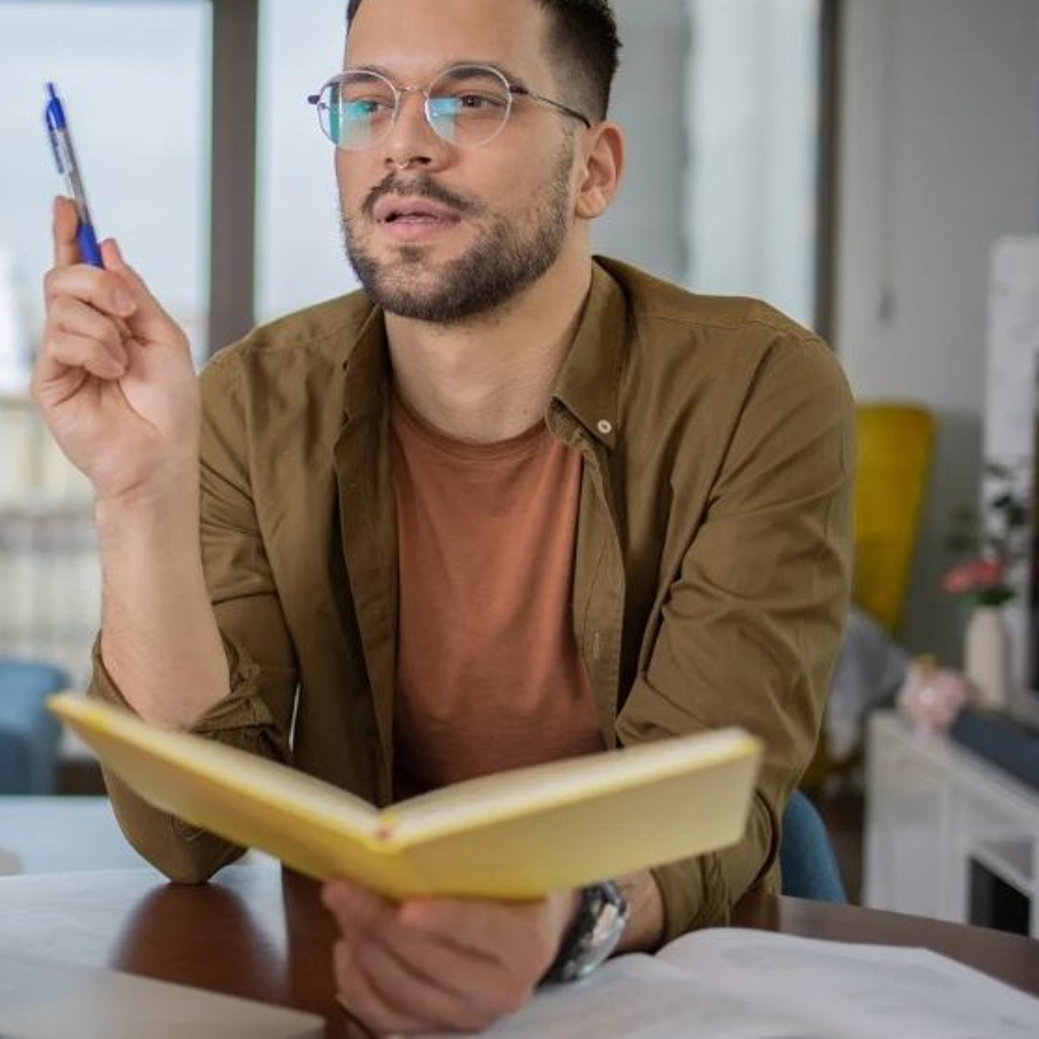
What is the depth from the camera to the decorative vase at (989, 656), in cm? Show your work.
Edge pixels: (987, 606), (987, 705)
True span parallel to the image plane ≈ 18.8 cm
Span in the image = 705 − 606 = 99 px
Focal length ≈ 1810 px
Distance = focal length × true span ÷ span in the image = 1810 × 18.8 ÷ 99 = 343.7 cm
